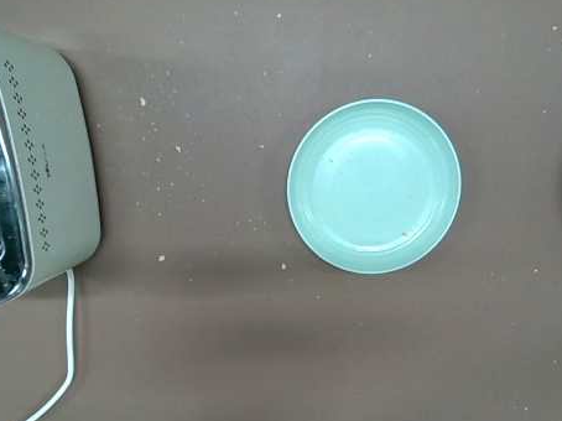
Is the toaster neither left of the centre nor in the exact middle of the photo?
No
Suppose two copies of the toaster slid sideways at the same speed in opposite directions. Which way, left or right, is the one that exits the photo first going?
Left
